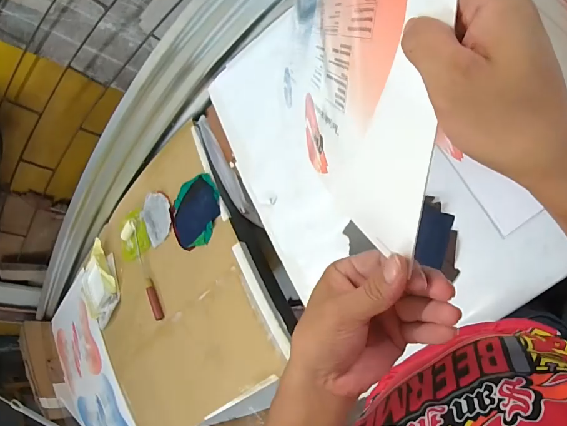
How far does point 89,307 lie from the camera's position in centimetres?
121.9

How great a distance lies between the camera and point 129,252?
3.602ft

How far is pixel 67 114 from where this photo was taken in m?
1.021

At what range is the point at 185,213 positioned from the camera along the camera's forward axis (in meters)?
0.983

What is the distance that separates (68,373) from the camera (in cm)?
131.2

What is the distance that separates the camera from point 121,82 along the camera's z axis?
39.57 inches

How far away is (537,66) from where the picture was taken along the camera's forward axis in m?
0.119

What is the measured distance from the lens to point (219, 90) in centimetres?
92.8

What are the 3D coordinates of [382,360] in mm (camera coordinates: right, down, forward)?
(67, 106, 253)

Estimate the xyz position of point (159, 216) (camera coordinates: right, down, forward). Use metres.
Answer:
(-0.353, 0.005, 1.043)

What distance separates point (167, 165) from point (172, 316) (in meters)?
0.409

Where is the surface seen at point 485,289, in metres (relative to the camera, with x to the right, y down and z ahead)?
(0.309, 0.119, 0.526)

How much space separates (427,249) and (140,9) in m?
0.892

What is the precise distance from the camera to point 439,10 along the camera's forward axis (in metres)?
0.158
